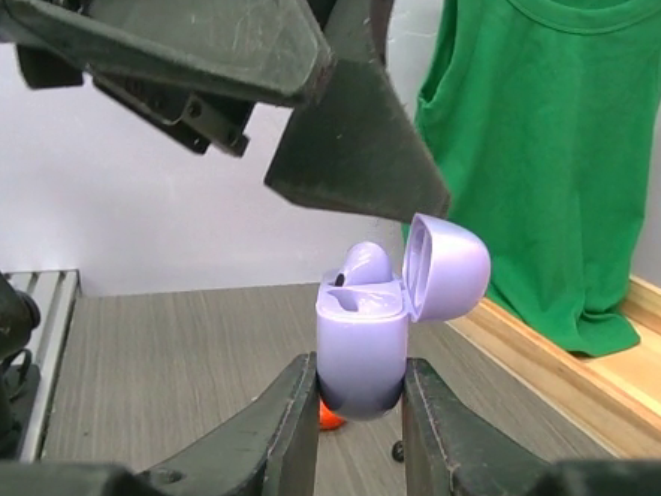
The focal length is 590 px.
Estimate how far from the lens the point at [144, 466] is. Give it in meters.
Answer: Its depth is about 0.440 m.
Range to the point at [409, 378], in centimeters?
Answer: The point at [409, 378] sits about 12.4 cm away.
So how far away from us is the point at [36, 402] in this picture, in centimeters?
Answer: Somewhere near 49.7 cm.
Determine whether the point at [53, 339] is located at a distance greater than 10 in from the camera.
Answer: Yes
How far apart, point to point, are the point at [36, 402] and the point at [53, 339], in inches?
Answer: I get 4.0 in.
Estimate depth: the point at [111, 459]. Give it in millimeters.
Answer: Estimated at 446 mm.
